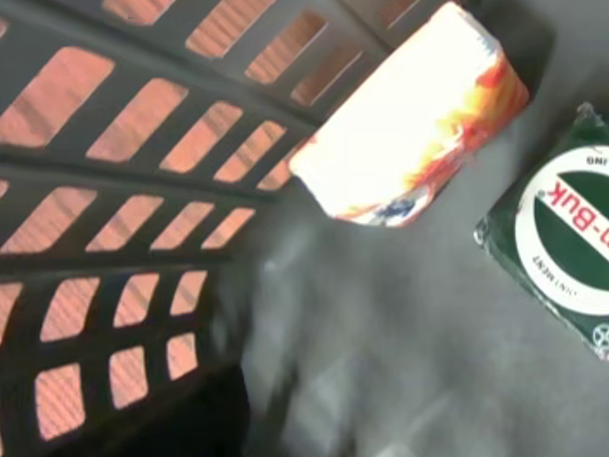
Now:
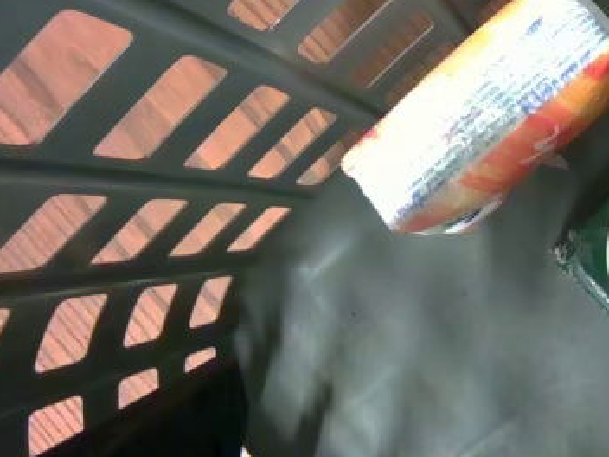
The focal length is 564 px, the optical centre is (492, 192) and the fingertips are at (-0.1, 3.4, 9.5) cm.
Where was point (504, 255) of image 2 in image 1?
[438, 244]
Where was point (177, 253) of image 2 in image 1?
[158, 246]
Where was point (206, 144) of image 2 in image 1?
[176, 150]
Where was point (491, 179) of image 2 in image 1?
[410, 172]
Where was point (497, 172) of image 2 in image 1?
[415, 166]
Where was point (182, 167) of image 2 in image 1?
[157, 169]
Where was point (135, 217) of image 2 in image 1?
[121, 210]
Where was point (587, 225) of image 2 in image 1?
[498, 210]
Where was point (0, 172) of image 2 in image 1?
[18, 167]
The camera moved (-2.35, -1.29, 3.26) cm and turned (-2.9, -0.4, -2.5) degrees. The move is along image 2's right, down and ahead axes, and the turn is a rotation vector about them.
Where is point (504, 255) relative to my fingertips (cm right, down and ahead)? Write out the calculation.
In image 1: (438, 244)
Lens distortion: small
Corrected for the turn = (438, 244) rotated by (2.9, 0.4, 2.5) degrees = (441, 213)
Shift in x = 441 - 504 = -63 px
Pixels from centre = 441 - 492 = -51 px
Depth = (focal length * move right - pixels from centre * move ahead) / shift = (564 * (-2.35) - (-51) * 3.26) / (-63) = (-1325.4 - (-166.26)) / (-63) = -1159.14 / (-63) = 18.4 cm
Right of the camera = (x - centre x) * depth / focal length = (504 - 492) * 18.4 / 564 = 0.4 cm
Down from the camera = (y - centre y) * depth / focal length = (255 - 192) * 18.4 / 564 = 2.1 cm
Offset = (right, down, depth) - fingertips = (0.4, 2.1, 18.4) - (-0.1, 3.4, 9.5) = (0.5, -1.3, 8.9) cm
Is that point where the fingertips would close? no
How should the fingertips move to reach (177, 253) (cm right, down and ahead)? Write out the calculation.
In image 1: (158, 246)
Lens distortion: small
Corrected for the turn = (158, 246) rotated by (2.9, 0.4, 2.5) degrees = (163, 203)
Shift in y = 203 - 253 = -50 px
Pixels from centre = 203 - 192 = 11 px
Depth = (focal length * move down - pixels from centre * move ahead) / shift = (564 * (-1.29) - 11 * 3.26) / (-50) = (-727.56 - 35.86) / (-50) = -763.42 / (-50) = 15.3 cm
Right of the camera = (x - centre x) * depth / focal length = (177 - 492) * 15.3 / 564 = -8.5 cm
Down from the camera = (y - centre y) * depth / focal length = (253 - 192) * 15.3 / 564 = 1.7 cm
Offset = (right, down, depth) - fingertips = (-8.5, 1.7, 15.3) - (-0.1, 3.4, 9.5) = (-8.4, -1.7, 5.8) cm
Is that point where the fingertips would close? no
